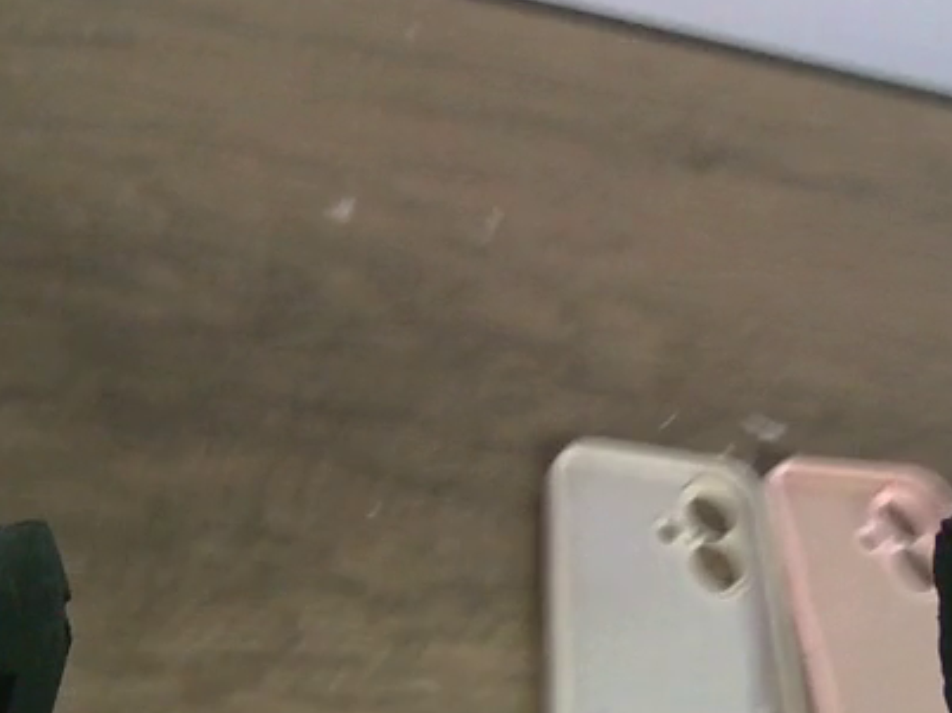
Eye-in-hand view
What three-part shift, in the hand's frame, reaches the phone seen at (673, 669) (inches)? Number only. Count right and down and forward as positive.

[2.2, 6.6, 5.1]

